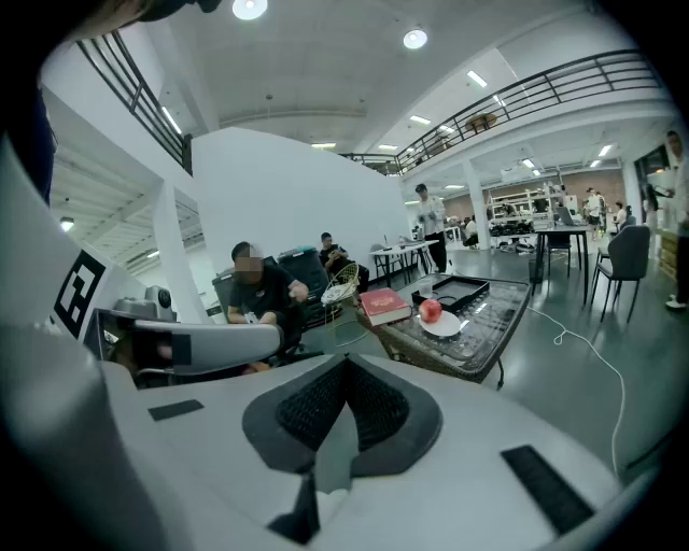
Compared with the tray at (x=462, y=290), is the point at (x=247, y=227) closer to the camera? Nope.
